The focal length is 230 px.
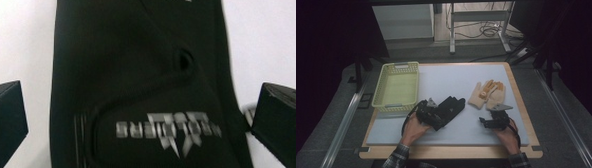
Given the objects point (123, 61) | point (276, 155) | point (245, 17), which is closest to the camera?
point (276, 155)

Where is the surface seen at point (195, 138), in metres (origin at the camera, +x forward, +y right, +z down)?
(0.077, 0.016, 0.018)

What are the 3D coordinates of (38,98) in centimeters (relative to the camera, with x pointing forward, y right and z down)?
(12.4, -6.2, 0.8)

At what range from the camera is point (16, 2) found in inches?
5.82

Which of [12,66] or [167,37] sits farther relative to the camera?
[12,66]

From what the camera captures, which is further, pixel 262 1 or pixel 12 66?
pixel 262 1

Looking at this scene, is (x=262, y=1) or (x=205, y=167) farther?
(x=262, y=1)

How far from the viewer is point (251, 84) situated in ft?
0.480

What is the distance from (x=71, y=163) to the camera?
0.070 meters

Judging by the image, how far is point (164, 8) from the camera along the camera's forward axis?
103mm

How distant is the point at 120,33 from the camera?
0.092 m

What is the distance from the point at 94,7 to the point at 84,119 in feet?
0.159

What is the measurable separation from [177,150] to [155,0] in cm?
6.7

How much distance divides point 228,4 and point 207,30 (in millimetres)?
70

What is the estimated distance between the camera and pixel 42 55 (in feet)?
0.443

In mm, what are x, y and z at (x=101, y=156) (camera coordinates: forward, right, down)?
(69, -15, 23)

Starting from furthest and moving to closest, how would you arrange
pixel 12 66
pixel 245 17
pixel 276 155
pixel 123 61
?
pixel 245 17 > pixel 12 66 > pixel 123 61 > pixel 276 155

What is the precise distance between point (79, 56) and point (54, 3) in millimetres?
88

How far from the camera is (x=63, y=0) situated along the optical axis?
0.103 meters

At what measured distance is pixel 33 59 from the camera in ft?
0.436

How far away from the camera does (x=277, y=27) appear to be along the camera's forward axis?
0.165m

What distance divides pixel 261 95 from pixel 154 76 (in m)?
0.035
